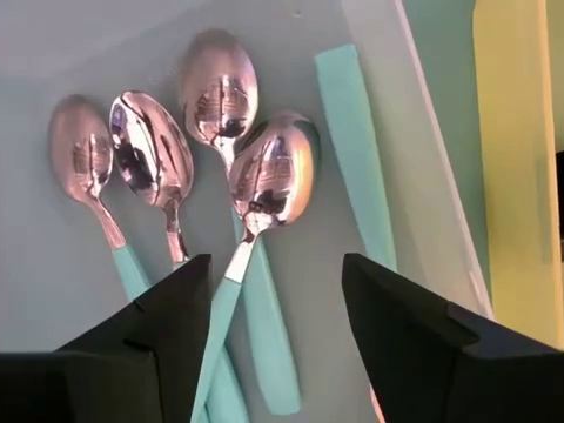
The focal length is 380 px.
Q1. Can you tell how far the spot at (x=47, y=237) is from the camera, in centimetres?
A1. 19.6 centimetres

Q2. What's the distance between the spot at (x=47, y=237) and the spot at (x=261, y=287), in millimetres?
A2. 120 millimetres

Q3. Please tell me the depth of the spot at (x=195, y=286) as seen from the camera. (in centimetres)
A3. 8.2 centimetres

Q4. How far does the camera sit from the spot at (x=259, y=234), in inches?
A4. 7.0 inches

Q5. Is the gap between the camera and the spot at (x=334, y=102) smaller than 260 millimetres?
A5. yes

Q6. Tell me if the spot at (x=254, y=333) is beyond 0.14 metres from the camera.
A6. yes

